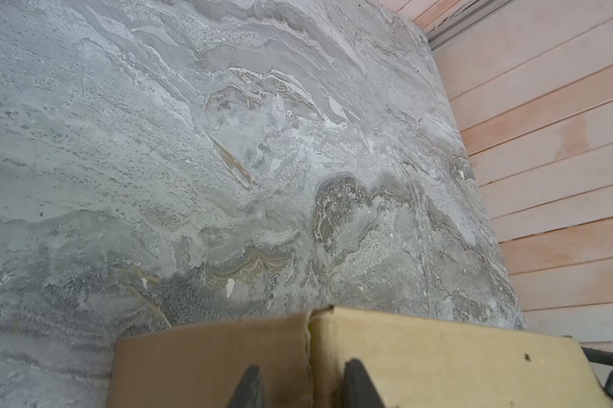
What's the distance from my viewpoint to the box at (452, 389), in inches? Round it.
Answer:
5
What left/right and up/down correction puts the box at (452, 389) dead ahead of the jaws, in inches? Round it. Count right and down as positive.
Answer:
[+2, +1]
